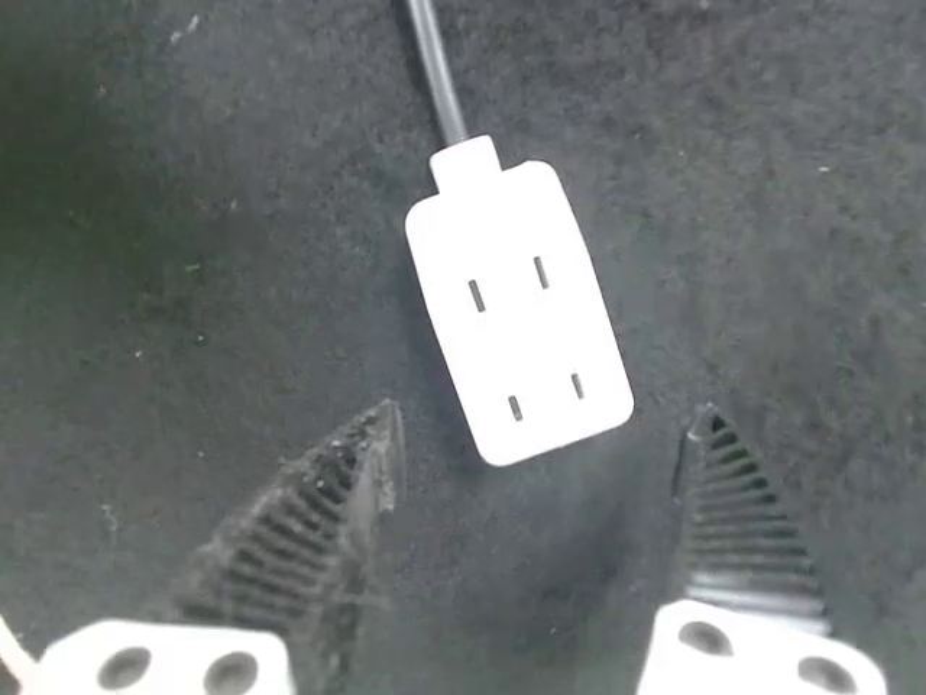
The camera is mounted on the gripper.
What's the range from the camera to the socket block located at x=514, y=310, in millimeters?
roughly 120 millimeters
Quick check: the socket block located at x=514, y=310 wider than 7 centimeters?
no
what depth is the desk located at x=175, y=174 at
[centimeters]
roughly 13 centimeters
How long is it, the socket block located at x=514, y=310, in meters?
roughly 0.06 meters
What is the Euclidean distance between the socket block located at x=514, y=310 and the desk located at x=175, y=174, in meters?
roughly 0.07 meters
